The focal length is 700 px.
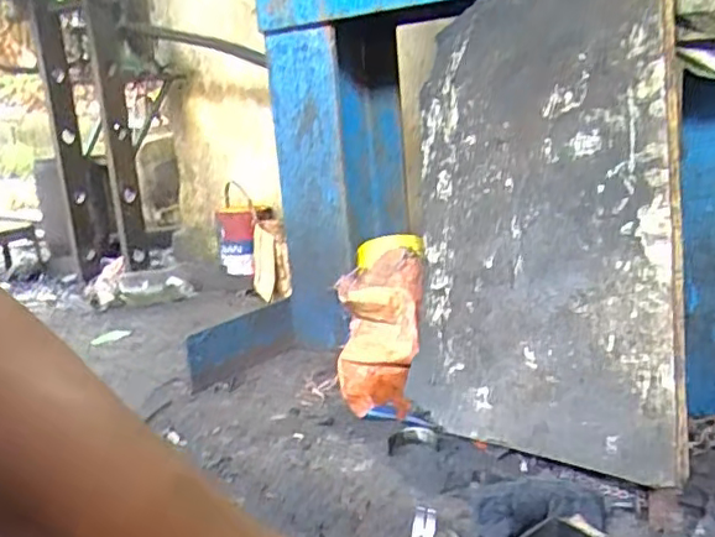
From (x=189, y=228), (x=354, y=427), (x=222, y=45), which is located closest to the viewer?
(x=354, y=427)

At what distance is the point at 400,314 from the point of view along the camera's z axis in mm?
1242

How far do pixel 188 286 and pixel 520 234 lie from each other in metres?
1.140

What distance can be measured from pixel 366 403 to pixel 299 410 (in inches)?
4.64

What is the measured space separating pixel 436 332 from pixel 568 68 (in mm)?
447

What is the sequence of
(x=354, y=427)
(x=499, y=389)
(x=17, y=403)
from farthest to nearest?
(x=354, y=427), (x=499, y=389), (x=17, y=403)

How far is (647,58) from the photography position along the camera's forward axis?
2.643ft

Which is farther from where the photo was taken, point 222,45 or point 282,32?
point 222,45

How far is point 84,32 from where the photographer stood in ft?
6.037

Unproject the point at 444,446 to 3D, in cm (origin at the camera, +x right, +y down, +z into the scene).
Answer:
(12.4, 25.3, 99.7)

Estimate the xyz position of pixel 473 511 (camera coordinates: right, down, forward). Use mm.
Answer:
(138, 290, 835)

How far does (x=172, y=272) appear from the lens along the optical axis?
6.196 feet

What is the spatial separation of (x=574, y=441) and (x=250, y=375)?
0.668 m

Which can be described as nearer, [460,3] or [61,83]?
[460,3]

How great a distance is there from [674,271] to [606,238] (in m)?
0.106

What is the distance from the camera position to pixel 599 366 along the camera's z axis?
83.2 centimetres

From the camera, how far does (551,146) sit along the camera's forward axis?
920 mm

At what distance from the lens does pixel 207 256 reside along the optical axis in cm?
210.3

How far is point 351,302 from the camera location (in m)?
1.248

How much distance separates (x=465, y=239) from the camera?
3.464 ft

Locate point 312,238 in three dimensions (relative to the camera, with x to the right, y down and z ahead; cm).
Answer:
(-8.5, -5.7, 131.6)

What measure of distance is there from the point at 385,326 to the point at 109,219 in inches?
44.19

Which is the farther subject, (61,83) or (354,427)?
(61,83)
